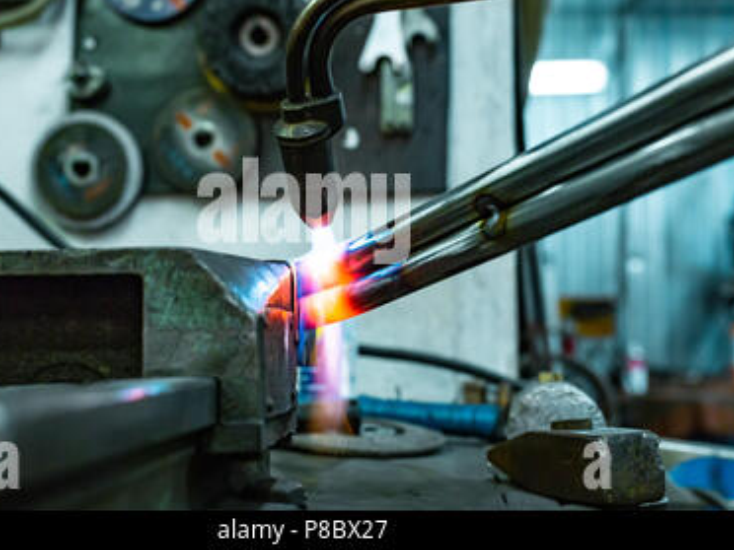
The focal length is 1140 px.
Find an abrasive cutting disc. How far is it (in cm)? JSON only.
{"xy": [87, 172], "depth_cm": 124.3}
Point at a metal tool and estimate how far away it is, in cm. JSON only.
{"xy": [585, 464], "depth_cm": 69.3}
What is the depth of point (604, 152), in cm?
72.1
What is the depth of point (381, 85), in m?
1.207
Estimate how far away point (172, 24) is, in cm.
127.9
